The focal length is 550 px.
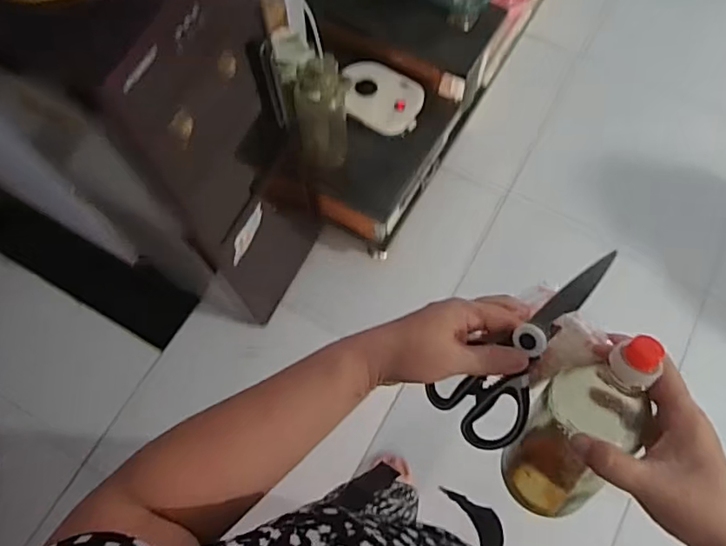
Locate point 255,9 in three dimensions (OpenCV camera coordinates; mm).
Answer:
(-164, -404, 836)

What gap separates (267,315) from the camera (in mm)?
1426

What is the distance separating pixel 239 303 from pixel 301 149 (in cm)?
42.5

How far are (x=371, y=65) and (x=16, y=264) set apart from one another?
1.135 metres

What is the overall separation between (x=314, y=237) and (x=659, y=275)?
0.949m

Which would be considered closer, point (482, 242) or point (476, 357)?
point (476, 357)

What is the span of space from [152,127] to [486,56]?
109.2 cm

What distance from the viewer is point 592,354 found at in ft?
1.294

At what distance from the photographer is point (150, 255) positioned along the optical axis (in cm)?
139.5

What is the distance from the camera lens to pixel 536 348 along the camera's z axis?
38.9cm

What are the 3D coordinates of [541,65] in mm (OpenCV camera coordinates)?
(571, -663, 1748)

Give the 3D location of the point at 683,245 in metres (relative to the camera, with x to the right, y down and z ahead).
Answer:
(0.866, -0.074, 1.473)

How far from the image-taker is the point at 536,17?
5.924 feet

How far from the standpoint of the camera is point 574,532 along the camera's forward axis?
1338 mm

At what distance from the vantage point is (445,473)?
1394 mm

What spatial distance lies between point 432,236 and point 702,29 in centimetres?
129.7

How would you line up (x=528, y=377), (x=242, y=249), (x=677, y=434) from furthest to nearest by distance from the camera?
(x=242, y=249)
(x=528, y=377)
(x=677, y=434)

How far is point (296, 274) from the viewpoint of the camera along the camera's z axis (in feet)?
4.884

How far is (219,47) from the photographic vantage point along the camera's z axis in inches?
31.69

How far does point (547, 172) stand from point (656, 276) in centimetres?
41.8

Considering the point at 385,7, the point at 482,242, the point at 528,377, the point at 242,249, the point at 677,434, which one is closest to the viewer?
the point at 677,434

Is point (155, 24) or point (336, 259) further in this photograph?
point (336, 259)
